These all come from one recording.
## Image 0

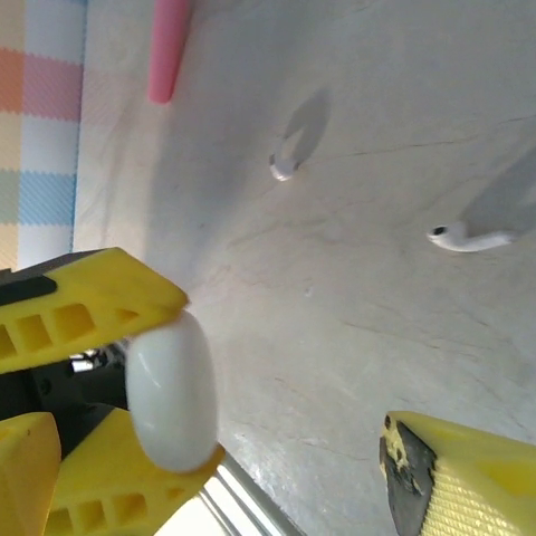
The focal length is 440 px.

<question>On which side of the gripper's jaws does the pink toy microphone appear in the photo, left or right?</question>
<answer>Left</answer>
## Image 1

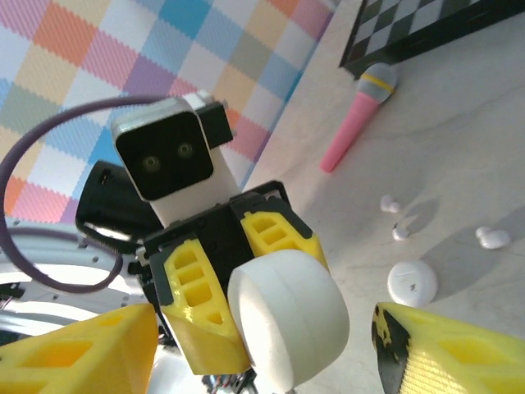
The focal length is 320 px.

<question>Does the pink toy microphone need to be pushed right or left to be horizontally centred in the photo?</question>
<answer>Left</answer>
